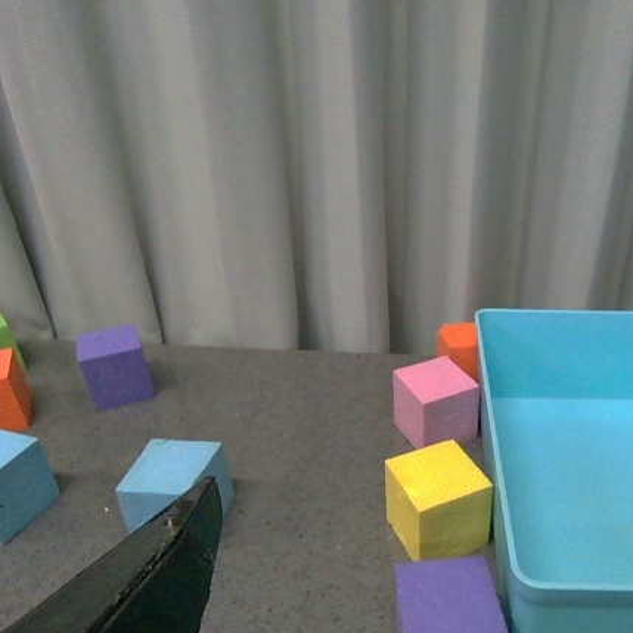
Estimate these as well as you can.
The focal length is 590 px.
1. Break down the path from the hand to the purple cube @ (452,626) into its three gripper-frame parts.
19 mm to the right; 218 mm down; 130 mm forward
